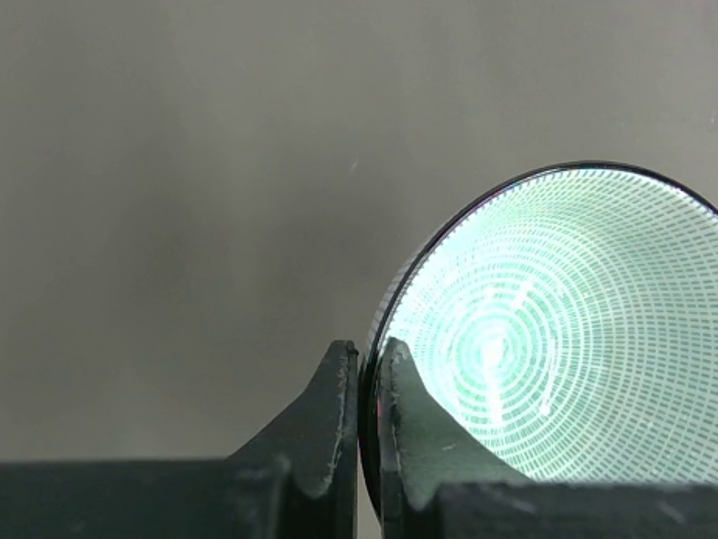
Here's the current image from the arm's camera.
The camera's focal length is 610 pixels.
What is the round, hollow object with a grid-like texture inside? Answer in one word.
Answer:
Bowl
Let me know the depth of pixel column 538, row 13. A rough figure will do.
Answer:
around 27 cm
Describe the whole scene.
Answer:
A dark gripper is at the bottom of the view, with its two jaws on either side of the rim of a pale green, textured bowl. The bowl has a dark rim and runs off the right side of the picture. Behind it is a plain grey surface with a few faint marks.
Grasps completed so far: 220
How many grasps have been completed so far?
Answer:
220 grasps
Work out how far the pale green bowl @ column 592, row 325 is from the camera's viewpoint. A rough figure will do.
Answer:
around 18 cm
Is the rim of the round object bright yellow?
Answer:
No, it's dark, almost black.
